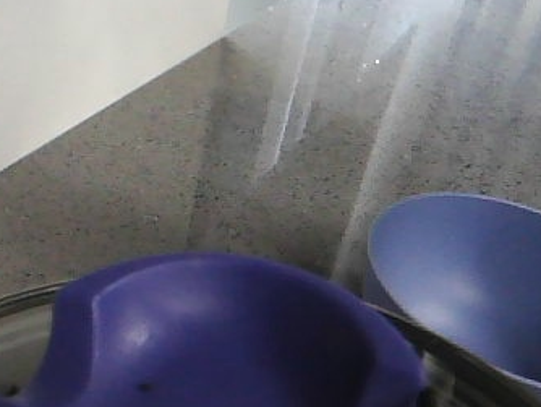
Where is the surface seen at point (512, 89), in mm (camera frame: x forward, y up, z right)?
(767, 105, 224)

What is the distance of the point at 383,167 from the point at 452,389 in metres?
0.41

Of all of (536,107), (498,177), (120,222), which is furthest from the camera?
(536,107)

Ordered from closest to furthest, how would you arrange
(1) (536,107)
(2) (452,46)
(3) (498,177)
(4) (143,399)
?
(4) (143,399)
(3) (498,177)
(1) (536,107)
(2) (452,46)

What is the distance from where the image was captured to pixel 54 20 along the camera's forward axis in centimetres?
48.0

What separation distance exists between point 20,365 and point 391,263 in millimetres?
269

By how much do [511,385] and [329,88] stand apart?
0.51 metres

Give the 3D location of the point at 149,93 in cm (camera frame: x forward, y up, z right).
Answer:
(60.7, 8.4, -9.2)

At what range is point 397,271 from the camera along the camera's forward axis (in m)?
0.42

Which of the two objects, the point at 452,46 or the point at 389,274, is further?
the point at 452,46

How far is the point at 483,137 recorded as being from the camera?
67.2 cm

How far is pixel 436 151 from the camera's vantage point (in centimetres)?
63.3

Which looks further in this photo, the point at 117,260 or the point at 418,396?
the point at 117,260

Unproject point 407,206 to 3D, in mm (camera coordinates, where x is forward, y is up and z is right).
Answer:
(426, -2, 71)

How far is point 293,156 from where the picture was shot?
577 mm

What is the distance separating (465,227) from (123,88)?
0.28 meters

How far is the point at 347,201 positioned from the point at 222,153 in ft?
0.30

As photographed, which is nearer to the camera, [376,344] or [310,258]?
[376,344]

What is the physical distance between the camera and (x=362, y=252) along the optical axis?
496 mm

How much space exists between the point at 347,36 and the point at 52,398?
2.376ft

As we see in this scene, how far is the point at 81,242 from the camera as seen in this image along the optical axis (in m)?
0.44

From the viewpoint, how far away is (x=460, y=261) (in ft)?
1.46

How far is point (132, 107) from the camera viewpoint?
0.58 meters
